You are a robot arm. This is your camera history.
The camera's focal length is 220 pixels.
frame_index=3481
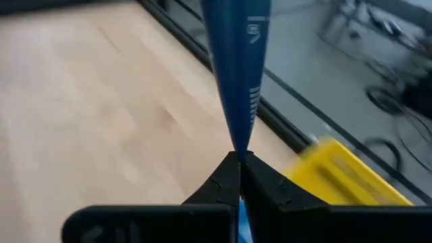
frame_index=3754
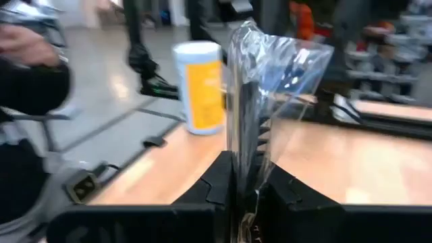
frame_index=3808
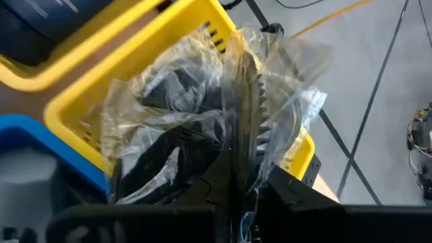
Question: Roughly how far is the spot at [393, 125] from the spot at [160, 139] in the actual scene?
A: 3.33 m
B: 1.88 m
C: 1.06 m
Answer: A

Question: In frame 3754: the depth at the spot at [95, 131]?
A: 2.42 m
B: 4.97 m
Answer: A

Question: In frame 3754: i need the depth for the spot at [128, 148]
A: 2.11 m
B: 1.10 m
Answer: A

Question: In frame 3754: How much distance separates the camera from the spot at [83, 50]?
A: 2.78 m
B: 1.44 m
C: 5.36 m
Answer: C

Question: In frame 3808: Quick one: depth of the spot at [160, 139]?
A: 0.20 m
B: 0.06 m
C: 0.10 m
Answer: C

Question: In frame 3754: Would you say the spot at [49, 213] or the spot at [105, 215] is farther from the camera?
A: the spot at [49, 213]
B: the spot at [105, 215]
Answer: A

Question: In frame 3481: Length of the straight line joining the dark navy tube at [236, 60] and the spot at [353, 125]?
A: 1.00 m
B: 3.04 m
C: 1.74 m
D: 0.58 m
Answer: C

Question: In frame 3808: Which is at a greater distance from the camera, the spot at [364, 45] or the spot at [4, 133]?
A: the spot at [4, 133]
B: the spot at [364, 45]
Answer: B

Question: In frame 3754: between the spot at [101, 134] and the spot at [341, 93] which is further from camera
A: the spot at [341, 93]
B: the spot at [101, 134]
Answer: B

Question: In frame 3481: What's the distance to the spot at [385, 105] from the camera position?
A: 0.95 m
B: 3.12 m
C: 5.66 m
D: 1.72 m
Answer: D

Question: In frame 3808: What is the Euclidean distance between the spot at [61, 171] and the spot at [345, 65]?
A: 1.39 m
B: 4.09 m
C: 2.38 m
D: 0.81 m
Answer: C

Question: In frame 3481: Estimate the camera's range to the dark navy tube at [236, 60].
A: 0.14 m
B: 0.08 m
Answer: B

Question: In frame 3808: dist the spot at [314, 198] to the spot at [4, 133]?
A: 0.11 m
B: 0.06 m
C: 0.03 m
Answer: A

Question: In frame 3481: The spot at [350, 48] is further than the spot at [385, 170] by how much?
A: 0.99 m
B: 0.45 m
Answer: A

